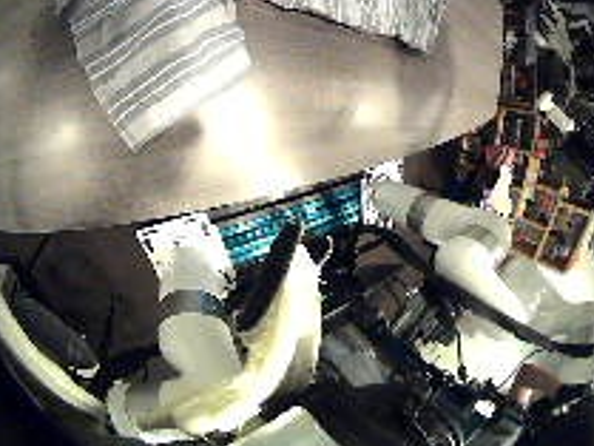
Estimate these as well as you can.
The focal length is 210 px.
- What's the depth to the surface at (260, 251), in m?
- Relative to the camera, the surface at (260, 251) sits at a depth of 0.462 m.
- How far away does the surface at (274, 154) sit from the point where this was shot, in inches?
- Relative to the camera, the surface at (274, 154) sits at a depth of 11.0 in.
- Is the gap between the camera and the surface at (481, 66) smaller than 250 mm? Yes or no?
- No.
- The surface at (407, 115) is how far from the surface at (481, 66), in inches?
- distance from the surface at (481, 66) to the surface at (407, 115) is roughly 16.1 in
